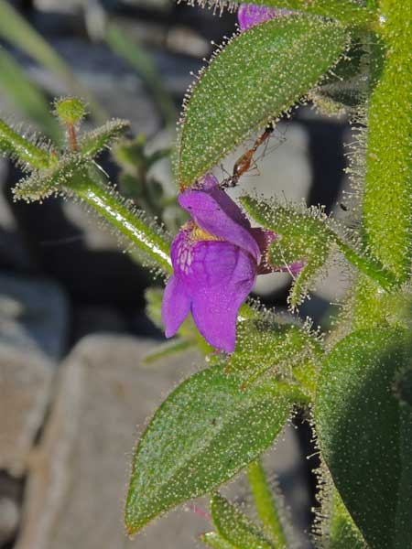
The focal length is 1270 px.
Q1. width of the green stem at (123, 220) (m)?
A1. 0.002 m

Q2. What's the depth to the flower petal at (222, 293) (m)?
A2. 0.105 m

Q3. will need to grip the violet snapdragon flower at (213, 265), how wide is it
(in m)
A3. 0.009 m

Q4. What's the green leaf at (200, 440)'s width (m)?
A4. 0.008 m

Q5. Can you tell how far the green leaf at (200, 440) is from the camera (m)?
A5. 0.105 m

